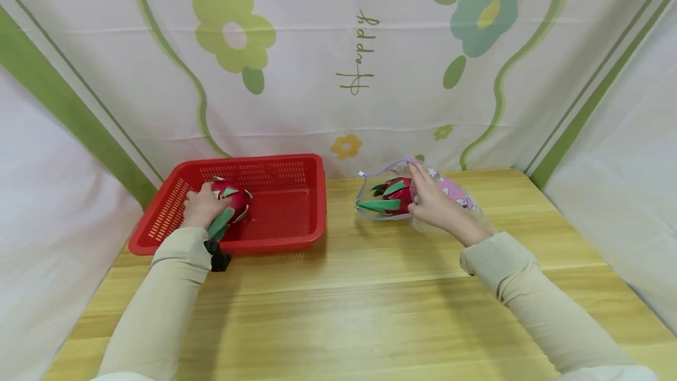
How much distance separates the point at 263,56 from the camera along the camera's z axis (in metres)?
0.42

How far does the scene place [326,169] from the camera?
0.68m

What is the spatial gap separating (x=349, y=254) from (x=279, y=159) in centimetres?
29.4

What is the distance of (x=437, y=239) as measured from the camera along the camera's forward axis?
21.07 inches

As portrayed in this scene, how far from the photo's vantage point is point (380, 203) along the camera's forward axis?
1.660 feet

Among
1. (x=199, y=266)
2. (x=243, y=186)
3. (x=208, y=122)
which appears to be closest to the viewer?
(x=199, y=266)

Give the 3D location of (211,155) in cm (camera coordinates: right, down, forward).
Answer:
(-30.4, -9.4, 58.4)

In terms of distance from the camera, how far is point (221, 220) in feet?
1.64

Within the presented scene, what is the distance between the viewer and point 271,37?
1.301 ft

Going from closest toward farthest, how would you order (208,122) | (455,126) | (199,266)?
(199,266) < (208,122) < (455,126)

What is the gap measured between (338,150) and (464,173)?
0.36 metres

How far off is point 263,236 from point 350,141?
31.7 cm

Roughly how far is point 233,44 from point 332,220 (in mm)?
418

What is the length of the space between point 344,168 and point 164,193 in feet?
1.34

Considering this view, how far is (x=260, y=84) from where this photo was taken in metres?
0.45

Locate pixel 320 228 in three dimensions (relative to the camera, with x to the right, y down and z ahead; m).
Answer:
(-0.033, 0.075, 0.440)

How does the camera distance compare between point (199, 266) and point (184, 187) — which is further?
point (184, 187)

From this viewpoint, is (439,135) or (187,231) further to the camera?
(439,135)

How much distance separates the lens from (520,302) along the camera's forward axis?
0.29 metres

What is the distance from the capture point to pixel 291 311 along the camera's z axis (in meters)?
0.44

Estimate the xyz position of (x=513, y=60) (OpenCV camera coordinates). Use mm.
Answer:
(332, -275, 468)

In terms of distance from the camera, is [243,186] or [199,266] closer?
[199,266]

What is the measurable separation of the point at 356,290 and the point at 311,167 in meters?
0.32
